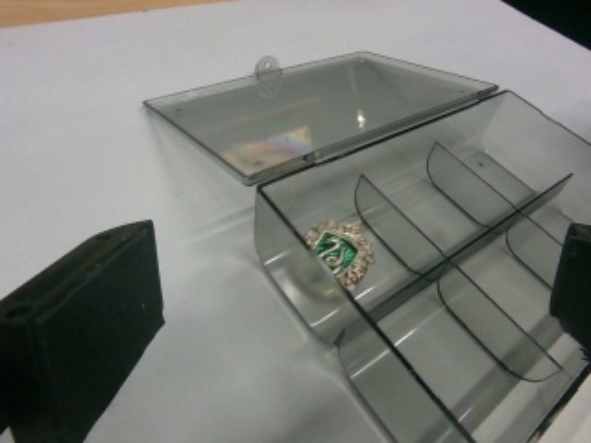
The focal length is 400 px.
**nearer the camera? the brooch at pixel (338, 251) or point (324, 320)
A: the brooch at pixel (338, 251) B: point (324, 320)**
B

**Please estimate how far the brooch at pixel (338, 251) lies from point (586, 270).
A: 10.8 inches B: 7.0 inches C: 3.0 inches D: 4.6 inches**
D

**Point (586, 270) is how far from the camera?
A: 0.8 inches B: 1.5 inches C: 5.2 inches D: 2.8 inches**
D

